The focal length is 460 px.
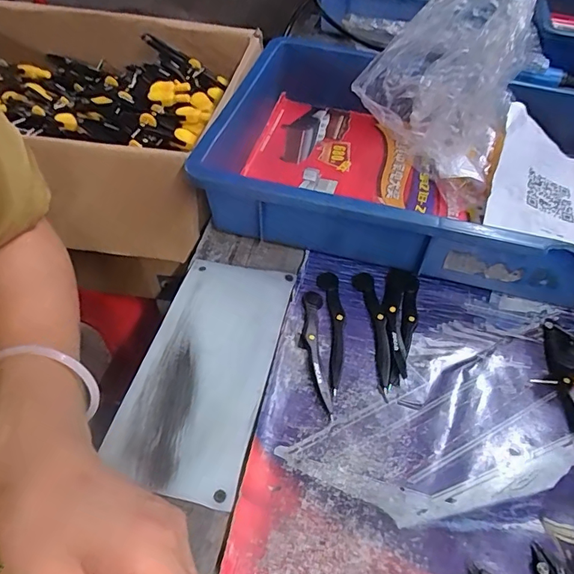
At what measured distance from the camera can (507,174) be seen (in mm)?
467

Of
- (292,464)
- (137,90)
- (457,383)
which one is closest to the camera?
(292,464)

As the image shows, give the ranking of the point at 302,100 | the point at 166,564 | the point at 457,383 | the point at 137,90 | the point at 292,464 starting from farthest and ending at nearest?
1. the point at 302,100
2. the point at 137,90
3. the point at 457,383
4. the point at 292,464
5. the point at 166,564

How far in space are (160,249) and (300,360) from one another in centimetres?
20.2

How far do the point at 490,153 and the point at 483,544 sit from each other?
0.376 m

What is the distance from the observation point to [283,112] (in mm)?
570

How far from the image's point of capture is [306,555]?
28.5 cm

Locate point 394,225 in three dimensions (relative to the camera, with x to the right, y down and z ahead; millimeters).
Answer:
(87, -50, 372)

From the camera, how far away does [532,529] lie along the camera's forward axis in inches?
11.61

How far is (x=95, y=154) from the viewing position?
430 millimetres

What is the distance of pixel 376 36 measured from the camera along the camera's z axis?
0.615 m

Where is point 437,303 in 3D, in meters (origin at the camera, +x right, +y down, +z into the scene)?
(0.136, 0.015, 0.410)

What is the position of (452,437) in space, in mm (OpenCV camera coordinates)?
(122, 111, 332)

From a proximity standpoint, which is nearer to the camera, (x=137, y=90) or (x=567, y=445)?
(x=567, y=445)

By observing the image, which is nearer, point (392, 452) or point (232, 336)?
point (392, 452)

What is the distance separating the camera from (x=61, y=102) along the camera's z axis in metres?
0.577

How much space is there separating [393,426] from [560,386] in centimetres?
14.0

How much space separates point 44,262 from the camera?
0.344 meters

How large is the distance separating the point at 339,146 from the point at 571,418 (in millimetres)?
367

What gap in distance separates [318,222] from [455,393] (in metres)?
0.178

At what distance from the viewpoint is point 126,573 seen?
20.0 centimetres

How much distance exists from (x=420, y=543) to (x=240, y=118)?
487 millimetres
